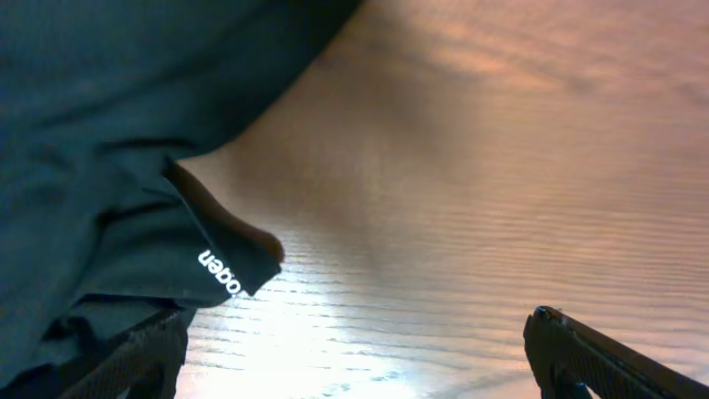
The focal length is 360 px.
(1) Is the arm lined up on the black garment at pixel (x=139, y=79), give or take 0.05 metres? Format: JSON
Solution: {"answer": false}
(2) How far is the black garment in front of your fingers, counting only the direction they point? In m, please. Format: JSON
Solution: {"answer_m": 0.125}
